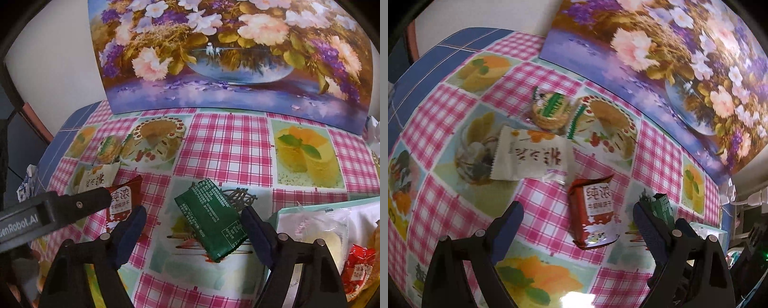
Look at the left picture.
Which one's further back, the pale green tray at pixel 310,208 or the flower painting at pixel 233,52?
flower painting
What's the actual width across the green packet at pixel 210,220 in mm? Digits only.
41
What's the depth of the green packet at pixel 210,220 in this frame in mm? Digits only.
120
